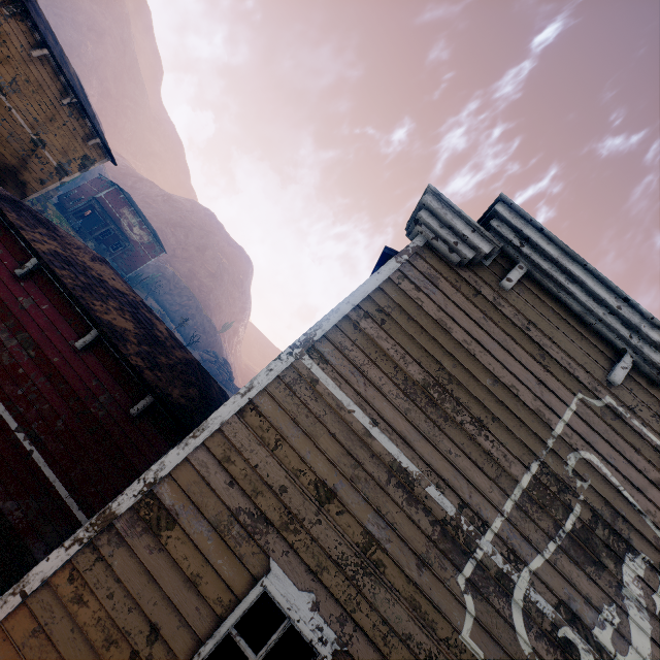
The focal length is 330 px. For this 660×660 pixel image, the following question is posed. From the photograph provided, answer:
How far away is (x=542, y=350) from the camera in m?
4.61

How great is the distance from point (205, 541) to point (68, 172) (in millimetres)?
17578

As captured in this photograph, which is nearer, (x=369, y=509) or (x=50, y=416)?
(x=369, y=509)

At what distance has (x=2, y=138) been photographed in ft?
39.4

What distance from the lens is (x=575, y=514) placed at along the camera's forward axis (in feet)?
12.8

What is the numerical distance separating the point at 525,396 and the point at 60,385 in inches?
312

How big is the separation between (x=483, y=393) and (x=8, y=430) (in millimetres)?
7941

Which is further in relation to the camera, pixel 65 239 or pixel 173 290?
pixel 173 290

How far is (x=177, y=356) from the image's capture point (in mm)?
8094

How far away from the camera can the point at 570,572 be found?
3668 mm

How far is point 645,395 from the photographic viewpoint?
15.0 feet

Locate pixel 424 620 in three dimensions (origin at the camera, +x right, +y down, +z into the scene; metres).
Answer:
(0.95, 2.93, 3.33)

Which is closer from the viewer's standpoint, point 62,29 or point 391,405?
point 391,405

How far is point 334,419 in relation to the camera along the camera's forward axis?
3887mm

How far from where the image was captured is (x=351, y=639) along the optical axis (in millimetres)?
3189

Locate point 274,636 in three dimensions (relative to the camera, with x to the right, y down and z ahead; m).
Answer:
(-0.53, 2.94, 3.16)

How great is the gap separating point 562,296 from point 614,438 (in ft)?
6.57

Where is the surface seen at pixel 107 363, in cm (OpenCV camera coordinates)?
(-438, 66, 650)

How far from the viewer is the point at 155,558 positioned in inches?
126

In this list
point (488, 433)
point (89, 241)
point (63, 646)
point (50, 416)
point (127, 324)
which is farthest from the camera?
point (89, 241)

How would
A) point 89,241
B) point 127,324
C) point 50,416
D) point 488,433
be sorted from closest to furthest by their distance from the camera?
point 488,433 < point 50,416 < point 127,324 < point 89,241

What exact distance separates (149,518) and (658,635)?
219 inches

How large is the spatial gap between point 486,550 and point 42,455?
7138 millimetres
